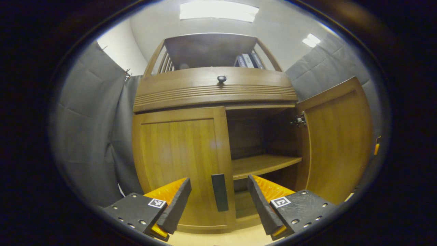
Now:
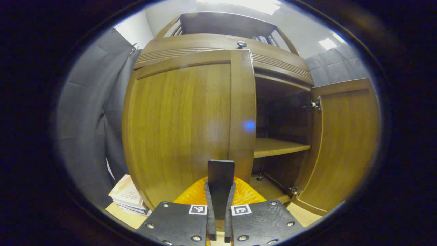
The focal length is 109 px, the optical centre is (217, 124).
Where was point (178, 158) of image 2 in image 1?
hidden
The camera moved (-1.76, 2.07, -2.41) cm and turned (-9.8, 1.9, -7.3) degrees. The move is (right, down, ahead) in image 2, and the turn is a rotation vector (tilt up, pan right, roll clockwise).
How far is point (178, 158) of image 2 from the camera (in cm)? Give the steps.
Match in image 1: hidden, so can't triangulate
Depth by eye ≈ 17.1 cm
